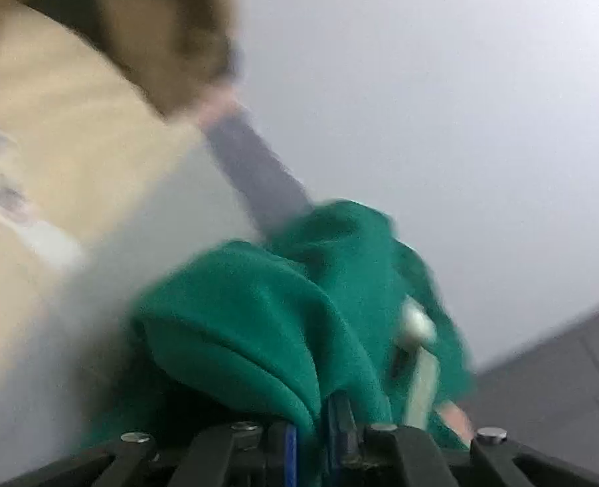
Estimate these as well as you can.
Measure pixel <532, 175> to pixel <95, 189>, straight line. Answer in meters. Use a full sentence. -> The actual distance between pixel <532, 175> and pixel <95, 189> is close to 1.52 m.
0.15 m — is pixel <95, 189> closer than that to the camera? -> nope
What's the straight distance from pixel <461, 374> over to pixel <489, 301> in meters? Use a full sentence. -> The real-world distance between pixel <461, 374> and pixel <489, 301> is approximately 1.25 m.
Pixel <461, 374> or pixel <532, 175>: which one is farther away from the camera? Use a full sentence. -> Depth comparison of pixel <461, 374> and pixel <532, 175>: the farther is pixel <532, 175>.
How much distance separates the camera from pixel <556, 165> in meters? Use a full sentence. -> The depth of pixel <556, 165> is 1.47 m.
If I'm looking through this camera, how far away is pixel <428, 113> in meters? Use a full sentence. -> In camera coordinates, pixel <428, 113> has a depth of 1.45 m.
